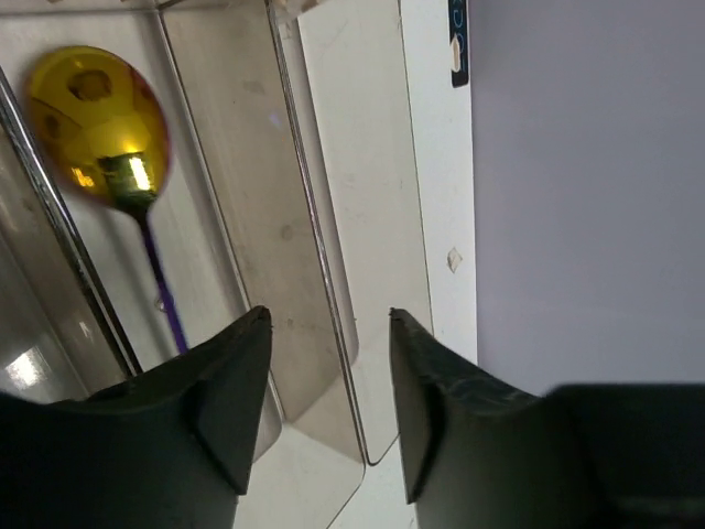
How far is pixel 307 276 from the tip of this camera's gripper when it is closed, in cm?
3.5

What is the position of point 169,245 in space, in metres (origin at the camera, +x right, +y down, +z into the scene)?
(-0.074, -0.010, 0.183)

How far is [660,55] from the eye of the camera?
0.306 metres

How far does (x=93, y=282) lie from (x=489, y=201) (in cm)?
38.9

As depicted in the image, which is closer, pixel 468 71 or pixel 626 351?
pixel 468 71

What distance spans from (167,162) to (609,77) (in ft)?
1.099

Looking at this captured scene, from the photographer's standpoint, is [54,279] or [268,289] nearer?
[54,279]

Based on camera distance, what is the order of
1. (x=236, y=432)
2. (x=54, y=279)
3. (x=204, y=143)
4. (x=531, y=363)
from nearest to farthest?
(x=236, y=432), (x=54, y=279), (x=204, y=143), (x=531, y=363)

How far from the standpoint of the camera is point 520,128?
38.1cm

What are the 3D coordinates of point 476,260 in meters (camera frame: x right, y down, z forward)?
(0.142, -0.009, 0.464)

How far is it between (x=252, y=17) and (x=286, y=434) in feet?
0.702

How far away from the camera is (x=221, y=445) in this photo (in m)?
0.093

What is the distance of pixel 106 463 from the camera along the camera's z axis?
0.177 ft

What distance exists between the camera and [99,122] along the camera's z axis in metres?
0.136

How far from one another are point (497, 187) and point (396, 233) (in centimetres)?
22.1

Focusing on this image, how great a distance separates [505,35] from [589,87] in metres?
0.081

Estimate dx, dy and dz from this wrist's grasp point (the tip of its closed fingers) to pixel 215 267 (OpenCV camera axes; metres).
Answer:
(-0.055, -0.017, 0.053)

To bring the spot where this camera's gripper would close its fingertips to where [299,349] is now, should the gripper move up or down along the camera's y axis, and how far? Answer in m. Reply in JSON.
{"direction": "down", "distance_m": 0.024}

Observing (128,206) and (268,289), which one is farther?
(268,289)

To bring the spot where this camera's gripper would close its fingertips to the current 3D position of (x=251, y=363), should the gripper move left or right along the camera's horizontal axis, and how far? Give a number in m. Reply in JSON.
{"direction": "left", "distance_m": 0.020}

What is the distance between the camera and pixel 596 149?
0.354m

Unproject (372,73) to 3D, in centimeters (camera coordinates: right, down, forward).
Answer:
(1.4, -9.3, 20.6)

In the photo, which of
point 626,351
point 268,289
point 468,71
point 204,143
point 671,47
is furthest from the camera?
point 626,351

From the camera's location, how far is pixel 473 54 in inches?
14.85

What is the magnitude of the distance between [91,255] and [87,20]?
0.266ft

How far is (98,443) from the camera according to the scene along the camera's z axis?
49 mm

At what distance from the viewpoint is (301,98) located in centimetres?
22.8
